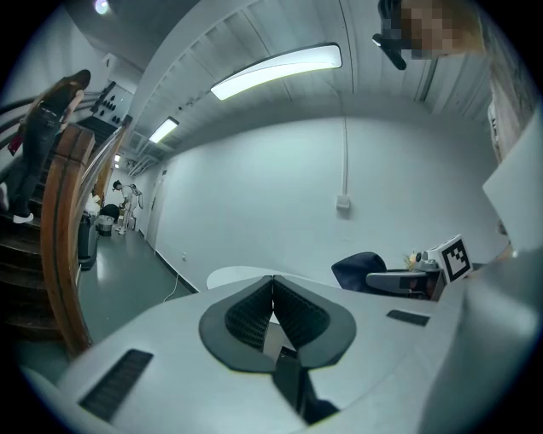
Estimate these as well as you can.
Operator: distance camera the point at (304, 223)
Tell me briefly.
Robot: The point at (304, 223) is at a depth of 0.964 m.
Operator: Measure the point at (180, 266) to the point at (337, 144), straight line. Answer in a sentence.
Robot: The segment joining the point at (180, 266) and the point at (337, 144) has a length of 2.389 m.
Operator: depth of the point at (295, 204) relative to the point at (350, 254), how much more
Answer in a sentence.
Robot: The point at (295, 204) is farther from the camera than the point at (350, 254) by 0.229 m.
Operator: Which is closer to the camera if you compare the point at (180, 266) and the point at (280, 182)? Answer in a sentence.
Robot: In this photo, of the point at (180, 266) and the point at (280, 182), the one closer to the camera is the point at (280, 182).
